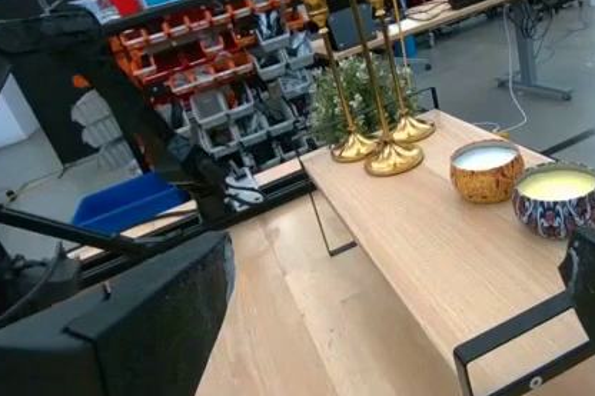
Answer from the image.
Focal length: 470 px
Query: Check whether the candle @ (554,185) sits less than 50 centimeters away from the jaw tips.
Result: yes
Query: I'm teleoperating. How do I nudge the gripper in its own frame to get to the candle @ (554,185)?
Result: right by 13.3 centimeters, then down by 7.3 centimeters, then forward by 20.8 centimeters
